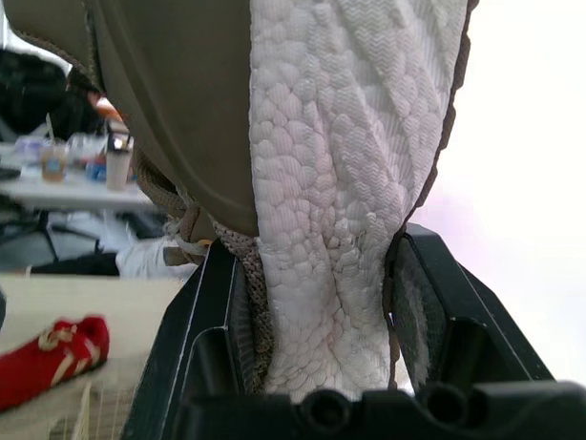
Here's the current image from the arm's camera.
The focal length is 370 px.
I'd like the distance from the camera to the point at (29,345). Measure in centimetres. No need to be exact.
=> 46 cm
depth of the point at (255,12)
Measure in centimetres. No need to be exact.
=> 6 cm
Determine the distance from the point at (255,12) to the point at (260,258). Measure in centimetres. No need to be exact.
=> 5 cm
Estimate the distance between the camera and the point at (416,145). Measure in centimetres. No need to be exact.
=> 7 cm
